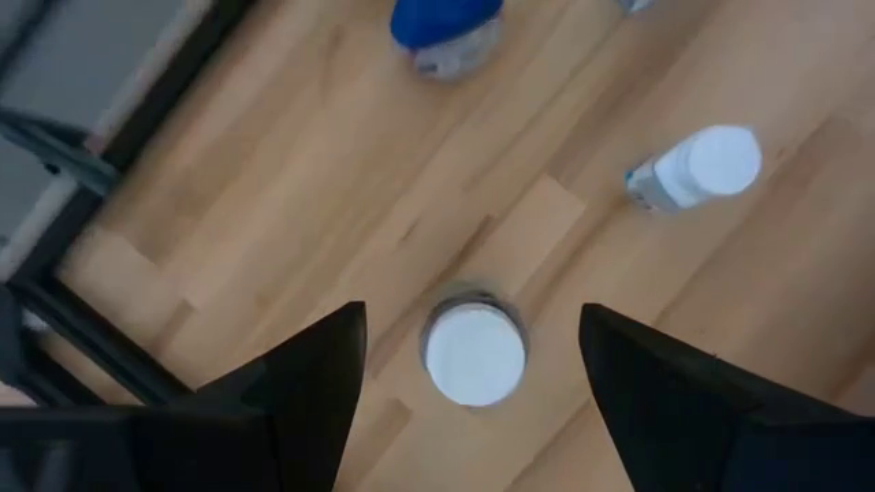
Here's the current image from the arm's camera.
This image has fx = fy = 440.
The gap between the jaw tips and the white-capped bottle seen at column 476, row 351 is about 12 centimetres.
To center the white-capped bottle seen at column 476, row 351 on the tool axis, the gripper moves 1 centimetre right and 7 centimetres down.
